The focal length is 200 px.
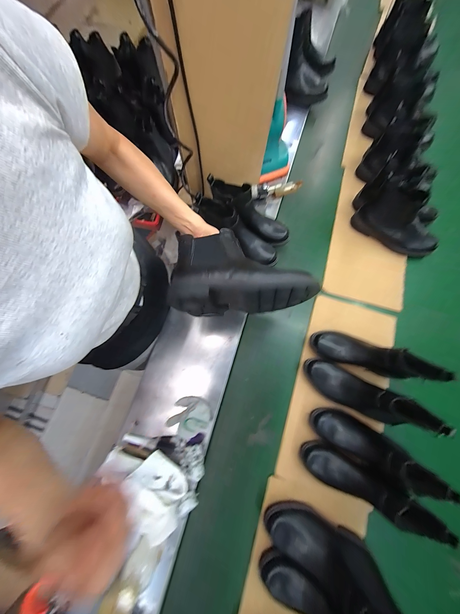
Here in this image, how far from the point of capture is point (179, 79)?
398 mm

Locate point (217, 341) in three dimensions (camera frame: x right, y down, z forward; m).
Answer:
(-0.037, 0.106, 0.599)

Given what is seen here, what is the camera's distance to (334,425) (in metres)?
0.503

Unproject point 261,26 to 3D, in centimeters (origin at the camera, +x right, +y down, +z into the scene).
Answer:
(5.4, -48.6, 34.1)

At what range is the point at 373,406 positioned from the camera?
472 mm

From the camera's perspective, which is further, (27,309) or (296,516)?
(296,516)

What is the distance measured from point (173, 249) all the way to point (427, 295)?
1.092m

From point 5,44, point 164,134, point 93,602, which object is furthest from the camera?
point 164,134

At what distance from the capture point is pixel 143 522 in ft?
1.444

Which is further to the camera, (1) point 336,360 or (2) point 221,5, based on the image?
(1) point 336,360

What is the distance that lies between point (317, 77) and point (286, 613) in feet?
5.459

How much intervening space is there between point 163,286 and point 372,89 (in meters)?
1.221

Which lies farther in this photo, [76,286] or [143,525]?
[143,525]

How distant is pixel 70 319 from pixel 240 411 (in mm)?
478

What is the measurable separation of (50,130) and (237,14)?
41.9 cm

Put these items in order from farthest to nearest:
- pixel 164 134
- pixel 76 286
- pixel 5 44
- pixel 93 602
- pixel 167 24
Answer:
1. pixel 164 134
2. pixel 93 602
3. pixel 167 24
4. pixel 76 286
5. pixel 5 44

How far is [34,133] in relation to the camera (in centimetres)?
16.0

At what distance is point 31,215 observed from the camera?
6.71 inches

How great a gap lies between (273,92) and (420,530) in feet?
3.031

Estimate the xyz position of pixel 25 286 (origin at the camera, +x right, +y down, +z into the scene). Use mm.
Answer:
(-189, -19, 182)

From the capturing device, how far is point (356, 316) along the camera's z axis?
1.944 feet

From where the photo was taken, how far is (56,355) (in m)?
0.223

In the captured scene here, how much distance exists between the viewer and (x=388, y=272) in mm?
686
